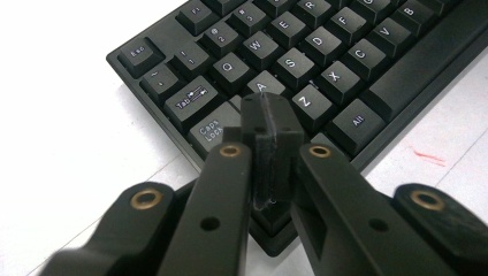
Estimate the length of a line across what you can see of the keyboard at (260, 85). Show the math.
True size ≈ 15.2 cm
Endpoints: (127, 85), (445, 85)
Apparent size = 445 - 127 = 318 px
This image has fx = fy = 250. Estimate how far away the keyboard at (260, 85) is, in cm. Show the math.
Depth = focal length × true size / apparent size = 250 × 15.2 / 318 = 11.9 cm
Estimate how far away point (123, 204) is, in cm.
6.1
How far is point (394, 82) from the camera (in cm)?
11.2
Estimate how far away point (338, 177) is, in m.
0.066
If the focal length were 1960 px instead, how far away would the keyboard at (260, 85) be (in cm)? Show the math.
Depth = focal length × true size / apparent size = 1960 × 15.2 / 318 = 93.7 cm
